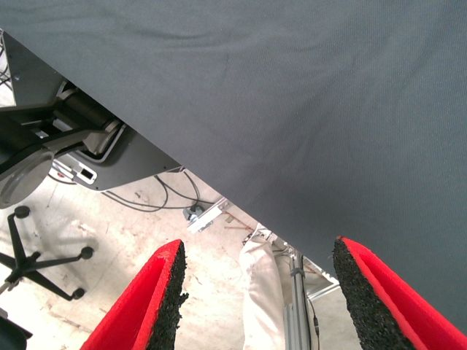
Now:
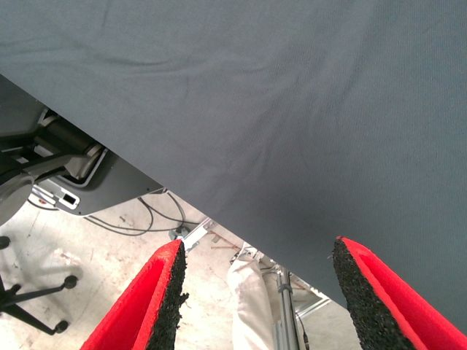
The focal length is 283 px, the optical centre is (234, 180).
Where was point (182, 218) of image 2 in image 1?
[197, 197]
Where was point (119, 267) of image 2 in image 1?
[133, 241]
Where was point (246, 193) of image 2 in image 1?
[283, 185]
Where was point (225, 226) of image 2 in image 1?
[256, 218]
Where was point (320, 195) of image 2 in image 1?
[364, 191]
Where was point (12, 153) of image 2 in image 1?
[31, 126]
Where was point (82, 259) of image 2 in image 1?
[98, 232]
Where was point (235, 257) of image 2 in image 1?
[248, 237]
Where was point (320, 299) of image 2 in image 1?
[331, 284]
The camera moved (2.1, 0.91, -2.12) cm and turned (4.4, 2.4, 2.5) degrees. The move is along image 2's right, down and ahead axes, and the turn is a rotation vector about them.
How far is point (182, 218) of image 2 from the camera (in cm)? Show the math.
Match in image 1: (197, 197)
Lens distortion: small
Without the rotation = (197, 197) rotated by (-4.4, -2.4, -2.5) degrees = (186, 221)
Disparity in x = 186 - 182 = 4 px, too small to triangulate
Depth by eye ≈ 139.4 cm
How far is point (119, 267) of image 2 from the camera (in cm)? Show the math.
Match in image 1: (133, 241)
Lens distortion: small
Without the rotation = (133, 241) rotated by (-4.4, -2.4, -2.5) degrees = (121, 270)
Disparity in y = 270 - 267 = 3 px, too small to triangulate
Depth by eye ≈ 155.5 cm
